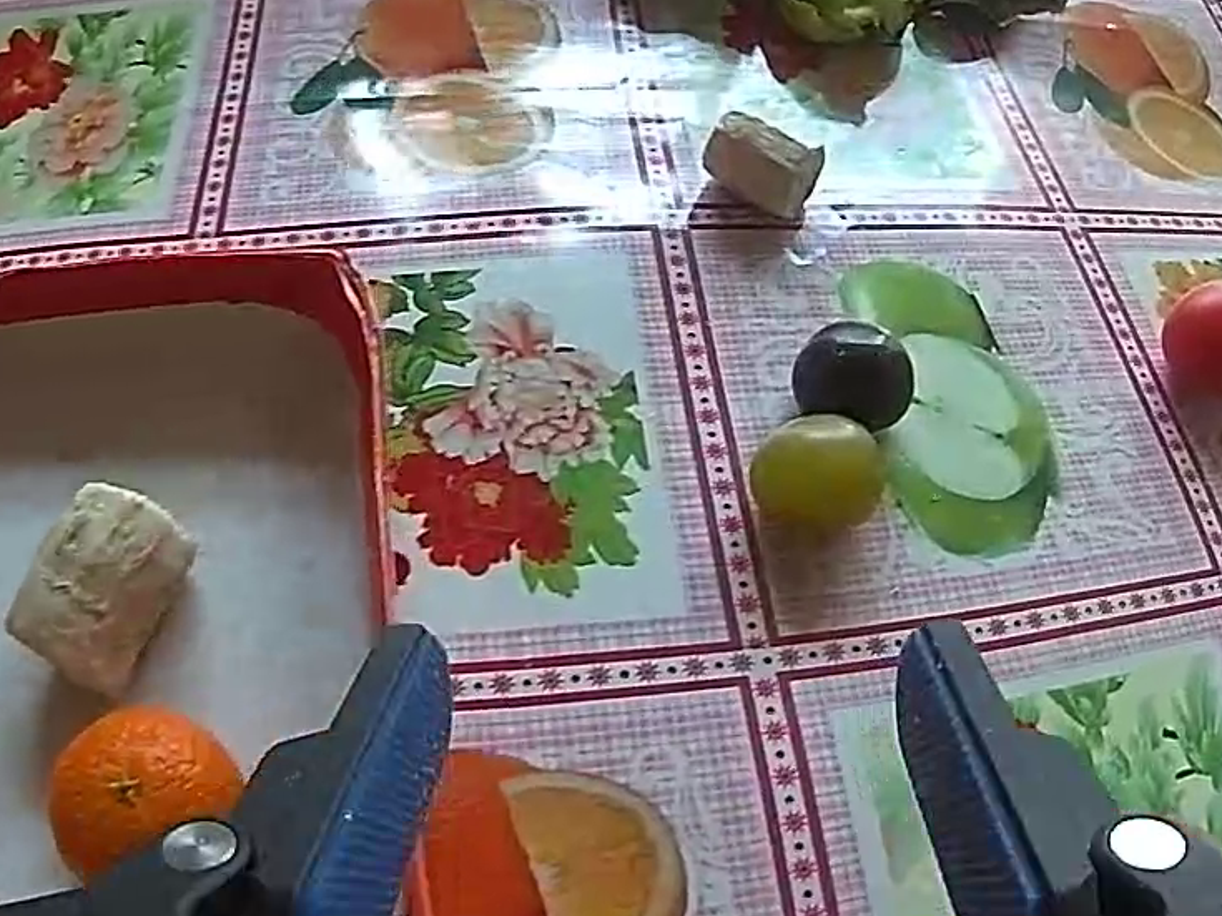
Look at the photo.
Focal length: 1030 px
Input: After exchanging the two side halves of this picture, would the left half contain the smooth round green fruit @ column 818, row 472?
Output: yes
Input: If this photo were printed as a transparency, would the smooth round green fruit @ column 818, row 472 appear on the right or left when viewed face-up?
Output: right
